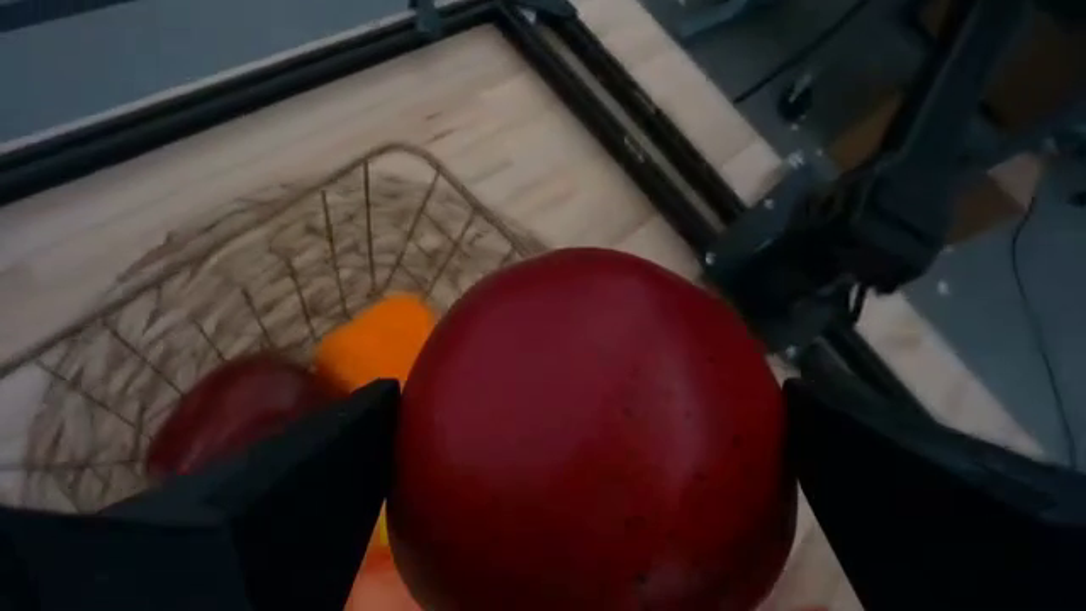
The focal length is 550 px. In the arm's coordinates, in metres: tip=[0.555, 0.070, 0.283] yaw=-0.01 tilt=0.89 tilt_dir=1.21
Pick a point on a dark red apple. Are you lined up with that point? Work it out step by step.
Dark red apple: at (594, 493)
Going straight down, the gripper lands at: (597, 406)
Offset right in the image ≈ -0.013 m
Offset up in the image ≈ -0.020 m
Image right, in the arm's axes = (cos(yaw), sin(yaw)) = (cos(-0.01), sin(-0.01)) = (1.000, -0.010)
Image up, in the arm's axes = (-sin(yaw), cos(yaw)) = (0.010, 1.000)
Move = offset right × image right + offset up × image up = -0.013 × (1.000, -0.010) + (-0.020) × (0.010, 1.000) = (-0.013, -0.020) m
Target = tip + move = (0.555, 0.070) + (-0.013, -0.020) = (0.542, 0.050) m
Distance to move = √((-0.013)² + (-0.020)²) = 0.024 m
Lined up (within 0.02 m)? 0.024 ≥ 0.02, so no
